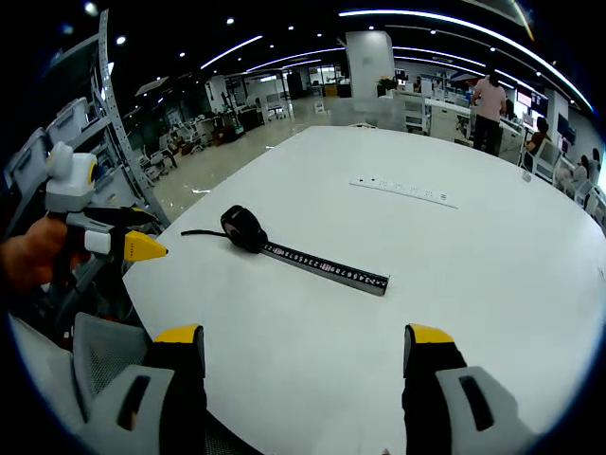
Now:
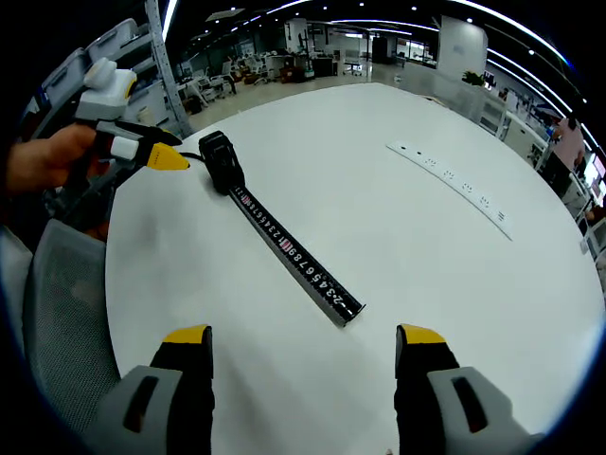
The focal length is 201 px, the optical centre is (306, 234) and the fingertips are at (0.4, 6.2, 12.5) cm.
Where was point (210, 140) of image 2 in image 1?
[234, 214]
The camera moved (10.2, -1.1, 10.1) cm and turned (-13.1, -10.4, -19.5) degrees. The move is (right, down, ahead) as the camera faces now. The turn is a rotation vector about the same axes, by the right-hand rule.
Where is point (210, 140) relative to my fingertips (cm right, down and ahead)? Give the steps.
Same point in image 1: (234, 214)
Lens distortion: too large to triangulate
Depth ≈ 24.3 cm
Right of the camera ≈ -13.8 cm
Down from the camera ≈ -13.4 cm
From the fingertips = (right, down, depth) − fingertips = (-13.8, -13.4, 24.3) − (0.4, 6.2, 12.5) = (-14.2, -19.6, 11.8) cm
If I closed now, would that point be between the fingertips? no
